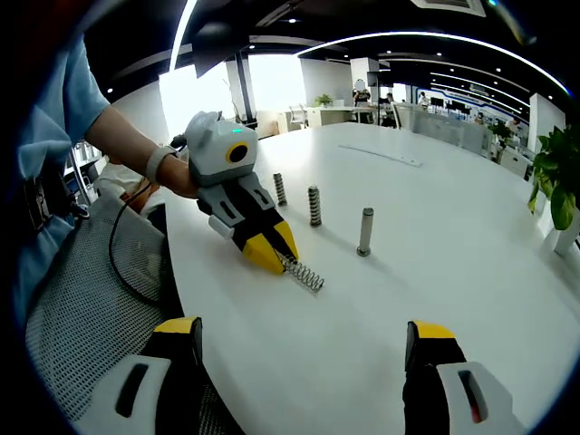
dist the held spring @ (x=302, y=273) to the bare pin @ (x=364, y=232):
80 mm
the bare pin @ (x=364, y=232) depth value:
198 mm
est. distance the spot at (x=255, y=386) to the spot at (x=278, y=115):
4851 mm
